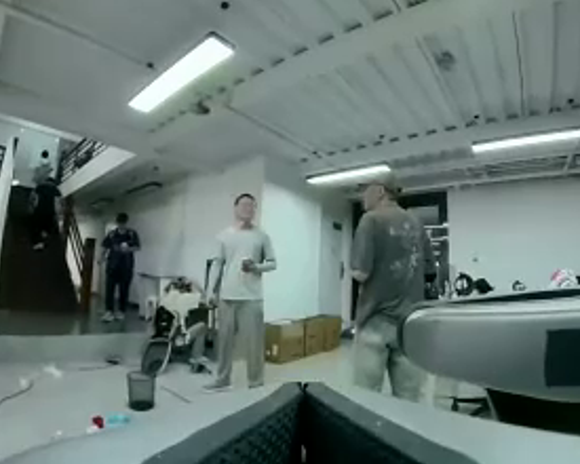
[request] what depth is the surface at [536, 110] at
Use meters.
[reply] 3.0 meters
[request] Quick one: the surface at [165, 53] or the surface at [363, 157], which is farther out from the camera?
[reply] the surface at [363, 157]
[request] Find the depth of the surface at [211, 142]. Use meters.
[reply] 4.4 meters
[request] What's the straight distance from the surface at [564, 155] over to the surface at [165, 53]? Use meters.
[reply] 5.0 meters
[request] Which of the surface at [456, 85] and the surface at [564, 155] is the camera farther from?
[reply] the surface at [564, 155]
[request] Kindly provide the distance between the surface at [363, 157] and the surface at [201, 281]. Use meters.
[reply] 3.1 meters
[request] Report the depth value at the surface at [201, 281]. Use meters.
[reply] 4.9 meters
